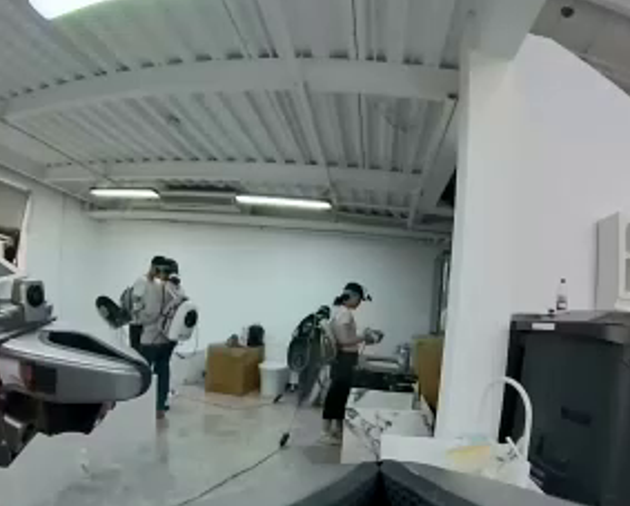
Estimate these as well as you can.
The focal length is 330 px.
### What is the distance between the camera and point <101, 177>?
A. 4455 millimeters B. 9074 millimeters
A

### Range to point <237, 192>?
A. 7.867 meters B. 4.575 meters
B

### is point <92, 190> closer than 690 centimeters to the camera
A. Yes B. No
A

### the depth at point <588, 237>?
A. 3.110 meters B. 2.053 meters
B

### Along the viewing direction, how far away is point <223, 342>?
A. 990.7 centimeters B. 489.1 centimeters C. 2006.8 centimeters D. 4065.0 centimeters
B

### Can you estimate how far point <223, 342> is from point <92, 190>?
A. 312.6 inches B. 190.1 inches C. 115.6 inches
C

